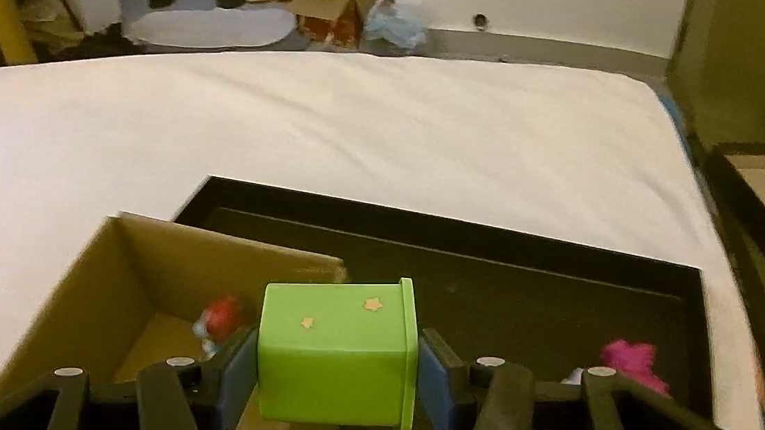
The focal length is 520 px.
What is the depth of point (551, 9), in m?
1.380
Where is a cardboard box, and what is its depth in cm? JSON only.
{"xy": [80, 298], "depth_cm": 28.2}
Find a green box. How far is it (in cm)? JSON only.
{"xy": [336, 353], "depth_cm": 12.3}
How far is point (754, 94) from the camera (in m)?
0.523
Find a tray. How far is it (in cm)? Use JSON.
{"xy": [530, 256], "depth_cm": 37.0}
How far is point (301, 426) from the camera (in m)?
0.219
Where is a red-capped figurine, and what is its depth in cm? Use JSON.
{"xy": [218, 319], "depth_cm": 29.5}
